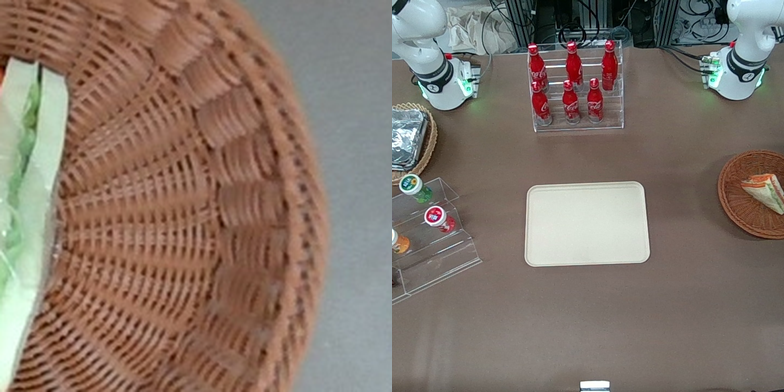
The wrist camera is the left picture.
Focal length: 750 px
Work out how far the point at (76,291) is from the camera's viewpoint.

34.6 centimeters.

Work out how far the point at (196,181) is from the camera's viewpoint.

34.6 centimeters.

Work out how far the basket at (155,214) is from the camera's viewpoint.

34.3 centimeters.

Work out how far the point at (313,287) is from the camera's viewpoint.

31.6 centimeters.

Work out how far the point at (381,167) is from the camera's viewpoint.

36.6 centimeters.

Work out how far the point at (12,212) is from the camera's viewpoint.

27.4 centimeters.

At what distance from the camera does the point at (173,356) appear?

36.4 centimeters.

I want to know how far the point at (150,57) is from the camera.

33.5 centimeters.

